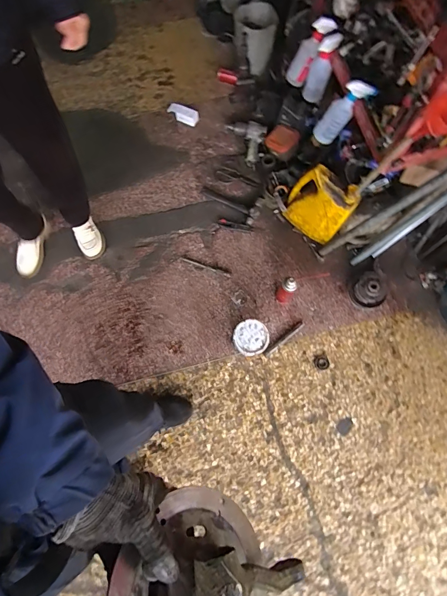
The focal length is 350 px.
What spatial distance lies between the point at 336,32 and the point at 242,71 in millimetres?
465

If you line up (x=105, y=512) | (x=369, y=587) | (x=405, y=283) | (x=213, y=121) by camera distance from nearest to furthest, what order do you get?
1. (x=105, y=512)
2. (x=369, y=587)
3. (x=405, y=283)
4. (x=213, y=121)

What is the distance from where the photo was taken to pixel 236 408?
1.235 metres

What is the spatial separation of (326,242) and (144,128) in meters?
0.962

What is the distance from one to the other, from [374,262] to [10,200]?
1.309 m

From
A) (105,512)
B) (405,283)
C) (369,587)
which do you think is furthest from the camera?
(405,283)

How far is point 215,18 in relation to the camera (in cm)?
167.9

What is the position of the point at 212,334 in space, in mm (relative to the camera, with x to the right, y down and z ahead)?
(-42, 138, 1303)

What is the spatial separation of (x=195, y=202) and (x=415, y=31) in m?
0.914

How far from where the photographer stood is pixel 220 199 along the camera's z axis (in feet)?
4.789

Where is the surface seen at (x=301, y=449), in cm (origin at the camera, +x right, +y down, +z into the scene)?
(26.8, 52.2, 119.6)

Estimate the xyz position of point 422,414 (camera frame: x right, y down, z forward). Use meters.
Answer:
(0.710, 0.416, 1.237)

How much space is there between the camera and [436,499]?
1149 mm

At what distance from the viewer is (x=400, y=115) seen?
34.46 inches

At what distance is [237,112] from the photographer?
1.629 metres

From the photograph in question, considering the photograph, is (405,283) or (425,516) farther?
(405,283)

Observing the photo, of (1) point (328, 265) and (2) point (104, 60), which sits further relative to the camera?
(2) point (104, 60)

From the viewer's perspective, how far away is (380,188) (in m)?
1.278

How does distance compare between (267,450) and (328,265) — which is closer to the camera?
(267,450)

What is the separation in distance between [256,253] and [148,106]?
2.954 feet

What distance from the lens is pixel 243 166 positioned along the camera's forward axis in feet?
5.004

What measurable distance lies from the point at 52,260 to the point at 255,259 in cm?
80.4

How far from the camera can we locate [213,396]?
1246 mm
